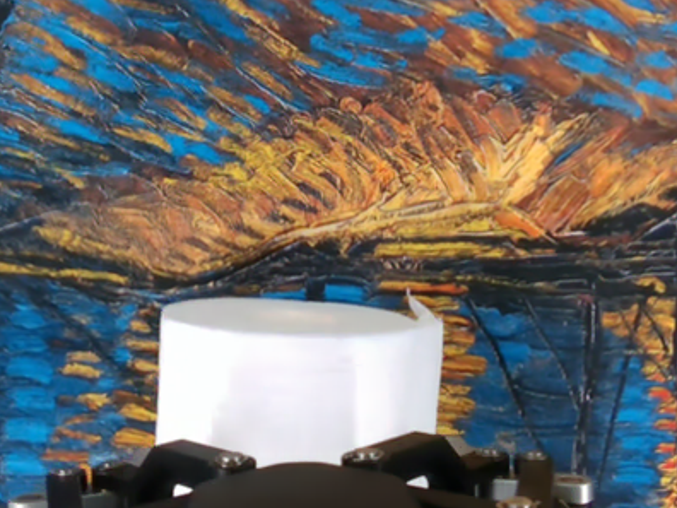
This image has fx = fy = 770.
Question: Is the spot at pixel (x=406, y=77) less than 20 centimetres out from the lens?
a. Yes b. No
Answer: b

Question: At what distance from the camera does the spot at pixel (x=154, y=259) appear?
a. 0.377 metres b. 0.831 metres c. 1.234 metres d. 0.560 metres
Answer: a

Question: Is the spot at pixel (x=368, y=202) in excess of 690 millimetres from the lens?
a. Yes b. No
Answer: b

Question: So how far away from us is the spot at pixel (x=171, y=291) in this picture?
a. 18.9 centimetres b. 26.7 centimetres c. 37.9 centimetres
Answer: c

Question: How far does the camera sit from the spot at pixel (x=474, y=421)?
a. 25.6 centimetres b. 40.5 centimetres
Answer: b

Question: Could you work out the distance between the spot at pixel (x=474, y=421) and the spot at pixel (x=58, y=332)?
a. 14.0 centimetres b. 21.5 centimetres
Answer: b

